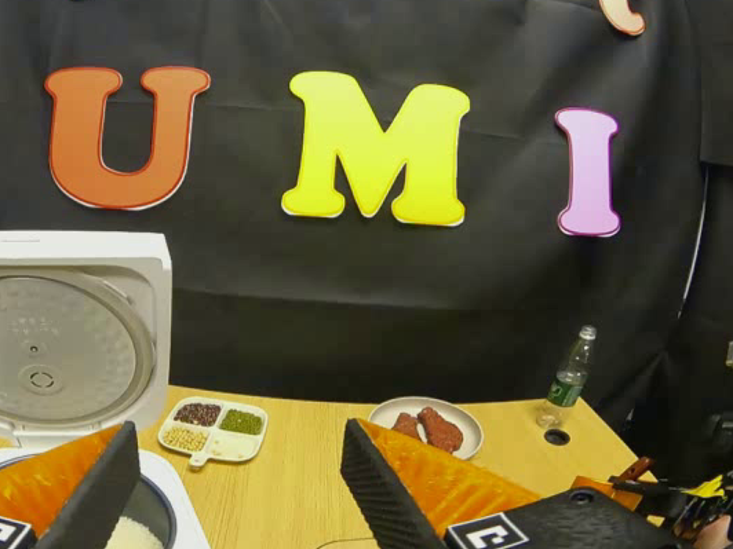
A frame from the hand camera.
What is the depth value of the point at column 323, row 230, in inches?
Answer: Approximately 29.7 in.
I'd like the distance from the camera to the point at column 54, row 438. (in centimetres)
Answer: The depth is 31.5 cm.
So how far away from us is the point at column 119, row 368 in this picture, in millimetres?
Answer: It's about 323 mm away.
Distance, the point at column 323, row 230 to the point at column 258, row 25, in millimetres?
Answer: 433 mm
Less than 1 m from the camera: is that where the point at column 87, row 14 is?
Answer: yes
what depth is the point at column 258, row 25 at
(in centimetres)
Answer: Close to 63.5 cm.
